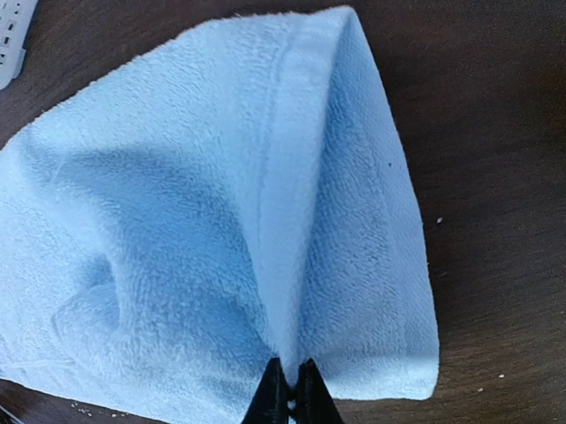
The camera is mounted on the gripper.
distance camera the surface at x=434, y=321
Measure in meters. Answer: Around 0.097 meters.
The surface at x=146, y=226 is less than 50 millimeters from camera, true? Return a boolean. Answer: False
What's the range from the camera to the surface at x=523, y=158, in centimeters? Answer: Around 8.4 centimeters.
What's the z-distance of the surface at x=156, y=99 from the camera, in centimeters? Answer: Around 10.0 centimeters.
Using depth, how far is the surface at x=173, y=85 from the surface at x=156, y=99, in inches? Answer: Around 0.4 inches.
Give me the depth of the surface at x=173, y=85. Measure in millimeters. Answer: Around 98 millimeters.
